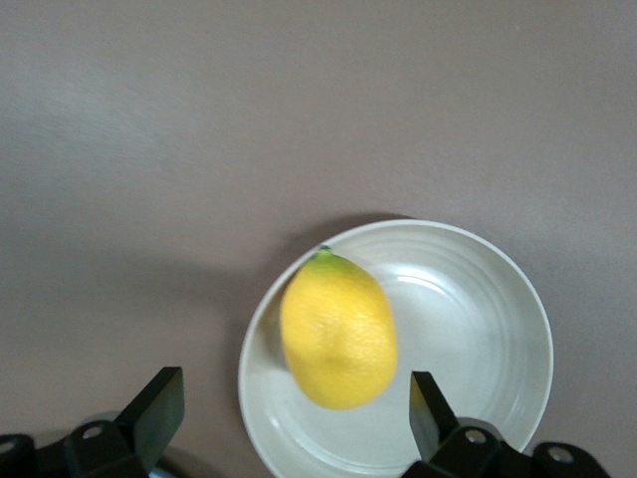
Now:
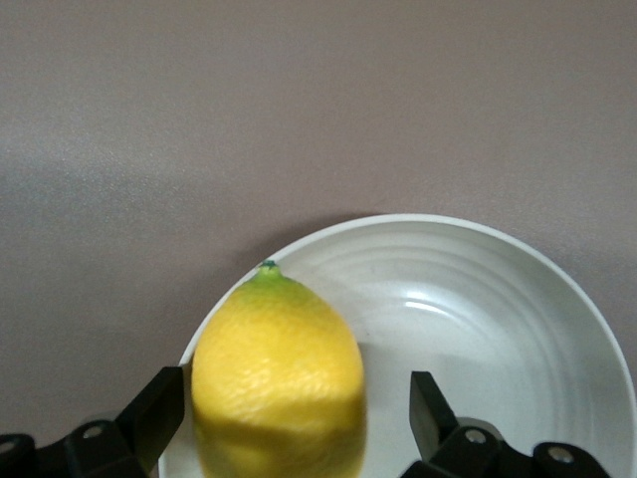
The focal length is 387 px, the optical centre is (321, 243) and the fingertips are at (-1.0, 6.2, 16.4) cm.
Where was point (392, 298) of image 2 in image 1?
[402, 274]
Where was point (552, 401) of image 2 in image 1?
[501, 355]
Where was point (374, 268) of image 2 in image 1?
[392, 252]
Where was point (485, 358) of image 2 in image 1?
[460, 321]
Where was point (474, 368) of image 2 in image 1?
[452, 328]
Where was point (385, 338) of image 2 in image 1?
[394, 301]
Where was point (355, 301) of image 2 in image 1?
[377, 274]
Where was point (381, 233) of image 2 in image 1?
[402, 230]
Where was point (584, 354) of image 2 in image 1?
[526, 324]
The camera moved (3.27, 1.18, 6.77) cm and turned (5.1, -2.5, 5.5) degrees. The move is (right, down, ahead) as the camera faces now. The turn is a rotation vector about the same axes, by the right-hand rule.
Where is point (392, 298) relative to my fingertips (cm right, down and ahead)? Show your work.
In image 1: (402, 274)
Lens distortion: small
Without the rotation = (402, 274) rotated by (-5.1, 2.5, -5.5) degrees = (425, 301)
Shift in x = 425 - 392 = 33 px
Pixels from centre = 425 - 321 = 104 px
Depth = (focal length * move right - pixels from centre * move ahead) / shift = (387 * 3.27 - 104 * 6.77) / 33 = (1265.49 - 704.08) / 33 = 561.41 / 33 = 17.0 cm
Right of the camera = (x - centre x) * depth / focal length = (392 - 321) * 17.0 / 387 = 3.1 cm
Down from the camera = (y - centre y) * depth / focal length = (298 - 243) * 17.0 / 387 = 2.4 cm
From the fingertips = (right, down, depth) - fingertips = (3.1, 2.4, 17.0) - (-1.0, 6.2, 16.4) = (4.1, -3.8, 0.6) cm
Between the fingers? no
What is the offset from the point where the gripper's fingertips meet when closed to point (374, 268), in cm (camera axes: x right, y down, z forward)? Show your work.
In image 1: (392, 252)
Lens distortion: small
Without the rotation = (392, 252) rotated by (-5.1, 2.5, -5.5) degrees = (412, 279)
Shift in x = 412 - 374 = 38 px
Pixels from centre = 412 - 321 = 91 px
Depth = (focal length * move right - pixels from centre * move ahead) / shift = (387 * 3.27 - 91 * 6.77) / 38 = (1265.49 - 616.07) / 38 = 649.42 / 38 = 17.1 cm
Right of the camera = (x - centre x) * depth / focal length = (374 - 321) * 17.1 / 387 = 2.3 cm
Down from the camera = (y - centre y) * depth / focal length = (268 - 243) * 17.1 / 387 = 1.1 cm
From the fingertips = (right, down, depth) - fingertips = (2.3, 1.1, 17.1) - (-1.0, 6.2, 16.4) = (3.3, -5.1, 0.7) cm
Between the fingers? no
